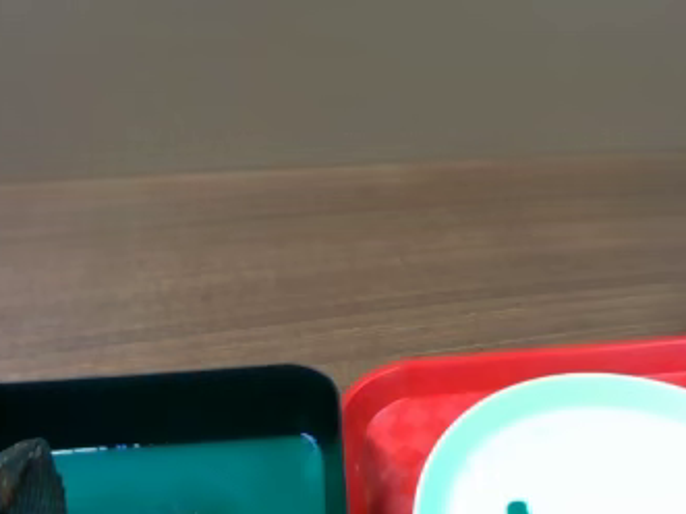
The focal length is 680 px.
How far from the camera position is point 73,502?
30.0 cm

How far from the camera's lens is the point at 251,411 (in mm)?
321

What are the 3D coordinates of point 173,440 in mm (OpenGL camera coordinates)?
(-79, -86, -326)

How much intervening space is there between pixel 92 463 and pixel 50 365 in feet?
0.289

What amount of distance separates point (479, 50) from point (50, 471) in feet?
1.760

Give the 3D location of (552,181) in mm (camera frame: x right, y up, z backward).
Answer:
(185, 67, -578)

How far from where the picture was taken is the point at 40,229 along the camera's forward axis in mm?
519

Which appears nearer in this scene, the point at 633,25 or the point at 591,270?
the point at 591,270

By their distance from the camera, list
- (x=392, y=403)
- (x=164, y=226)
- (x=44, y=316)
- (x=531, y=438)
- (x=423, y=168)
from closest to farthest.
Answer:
(x=531, y=438) → (x=392, y=403) → (x=44, y=316) → (x=164, y=226) → (x=423, y=168)

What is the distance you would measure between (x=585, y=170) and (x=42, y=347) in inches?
17.92

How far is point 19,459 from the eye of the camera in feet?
0.303

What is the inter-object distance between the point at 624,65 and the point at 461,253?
0.868 ft

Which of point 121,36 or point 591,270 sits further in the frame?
point 121,36

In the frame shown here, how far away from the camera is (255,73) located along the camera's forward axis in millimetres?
559

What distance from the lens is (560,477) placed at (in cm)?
30.0

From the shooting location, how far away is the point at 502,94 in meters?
0.589

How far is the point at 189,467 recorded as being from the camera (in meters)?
0.315

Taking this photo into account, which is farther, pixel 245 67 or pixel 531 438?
pixel 245 67

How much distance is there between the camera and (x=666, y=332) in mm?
393

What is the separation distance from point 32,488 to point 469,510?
0.757ft

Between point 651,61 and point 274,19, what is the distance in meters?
0.339

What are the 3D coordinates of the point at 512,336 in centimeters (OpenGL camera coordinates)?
(10.2, -4.7, -39.4)

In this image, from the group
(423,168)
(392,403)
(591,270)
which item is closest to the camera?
(392,403)
